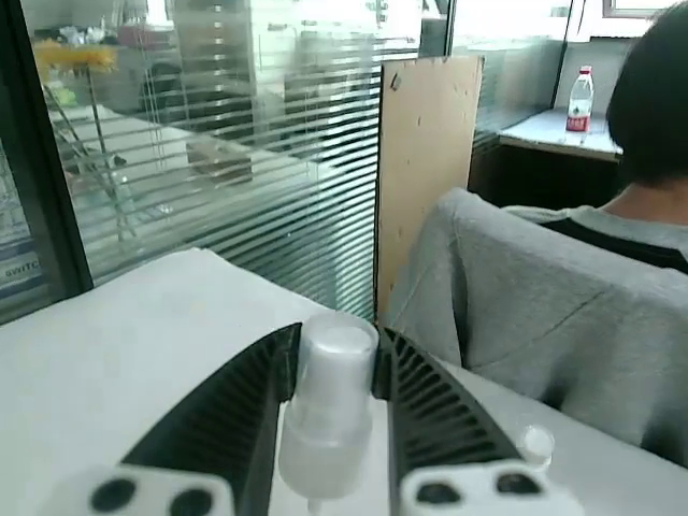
Operator: Of the two, the surface at <646, 98> and the surface at <648, 440>, which is closest to the camera? Answer in a sentence.
Robot: The surface at <648, 440> sits closer.
Operator: Using depth, how far is the surface at <646, 98> from the surface at <142, 278>, in millimeters? Answer in a sentence.
Robot: That's roughly 663 millimeters.
Operator: From this vantage point, how far off is the surface at <142, 278>, in millimeters? Tell me briefly.
Robot: 691 millimeters or so.
Operator: How far do you reckon the surface at <648, 440> is from the surface at <591, 393>, in millimeters? Tell me briefly.
Robot: Around 60 millimeters.
Operator: Give the 3D distance separating the surface at <98, 216> and the surface at <220, 271>. I need it in millimeters. Tell me briefly.
Robot: Roughly 222 millimeters.
Operator: Is it the case that the surface at <98, 216> is closer to the camera than the surface at <160, 391>?
Robot: no
Operator: Is the surface at <591, 393> in front of the surface at <220, 271>, as seen from the camera?
Robot: yes
